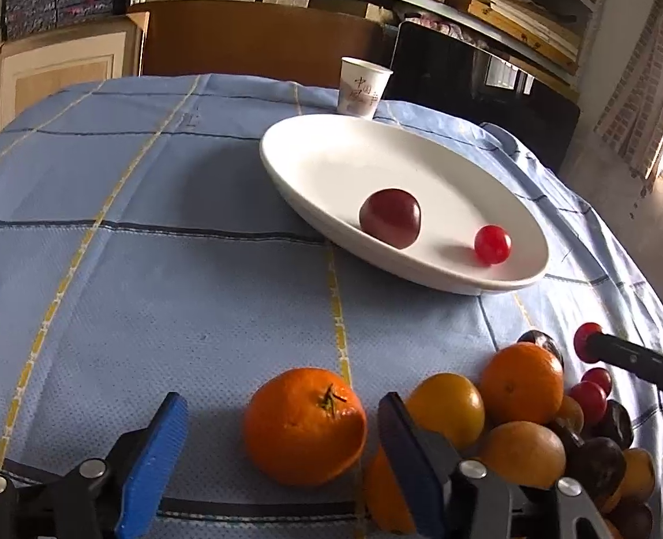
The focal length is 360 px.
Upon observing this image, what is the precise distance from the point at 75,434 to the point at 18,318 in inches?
3.19

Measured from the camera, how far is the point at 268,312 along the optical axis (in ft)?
0.61

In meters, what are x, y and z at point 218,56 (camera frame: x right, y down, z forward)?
(-0.361, -0.763, 1.041)

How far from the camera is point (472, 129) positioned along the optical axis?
62.7 cm

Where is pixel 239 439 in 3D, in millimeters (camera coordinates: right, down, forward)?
(-37, 70, 130)

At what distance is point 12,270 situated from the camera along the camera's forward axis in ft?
0.51

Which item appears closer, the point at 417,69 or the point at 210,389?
the point at 210,389

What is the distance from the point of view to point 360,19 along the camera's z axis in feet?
3.46

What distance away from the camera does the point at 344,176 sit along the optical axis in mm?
314

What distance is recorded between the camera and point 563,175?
4.826 feet

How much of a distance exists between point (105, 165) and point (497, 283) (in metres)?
0.31

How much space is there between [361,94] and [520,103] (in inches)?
47.39

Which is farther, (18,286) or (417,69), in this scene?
(417,69)

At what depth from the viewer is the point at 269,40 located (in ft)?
3.44

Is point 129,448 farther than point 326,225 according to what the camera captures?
No

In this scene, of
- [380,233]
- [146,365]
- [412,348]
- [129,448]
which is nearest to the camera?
[129,448]

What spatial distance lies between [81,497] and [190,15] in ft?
4.43

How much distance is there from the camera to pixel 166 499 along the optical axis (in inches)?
4.04

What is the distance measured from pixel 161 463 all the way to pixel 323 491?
75 mm

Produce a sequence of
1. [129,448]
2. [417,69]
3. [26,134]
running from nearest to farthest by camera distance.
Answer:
[129,448]
[26,134]
[417,69]

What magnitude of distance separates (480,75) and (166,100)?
1.23 meters

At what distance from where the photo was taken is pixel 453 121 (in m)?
0.62

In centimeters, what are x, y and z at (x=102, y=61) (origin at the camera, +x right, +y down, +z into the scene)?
(-73.0, -74.5, 86.9)
